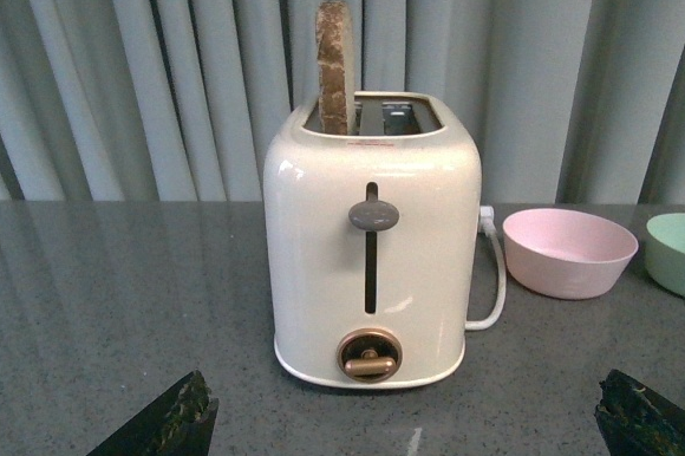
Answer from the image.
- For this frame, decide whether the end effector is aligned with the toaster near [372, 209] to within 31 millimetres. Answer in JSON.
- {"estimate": true}
